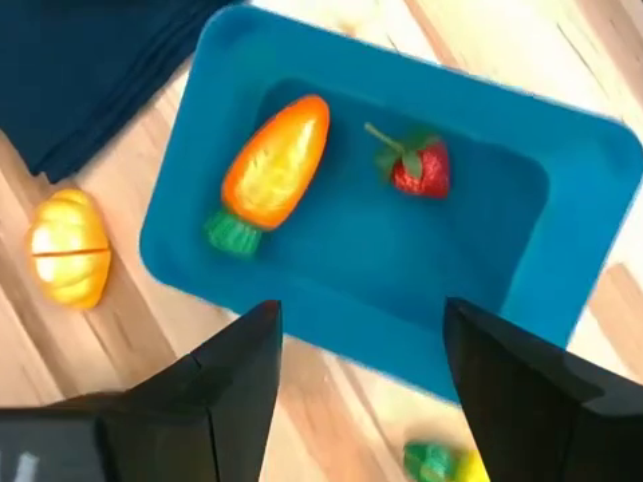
Operator: If the robot visits the carrot at pixel x=272, y=165 first and then the small strawberry at pixel x=419, y=170, which way does it travel between them, left or right?
Robot: right
Operator: Which way should the small strawberry at pixel x=419, y=170 slide to reach the farther side edge of the photo, right or left?
Robot: left
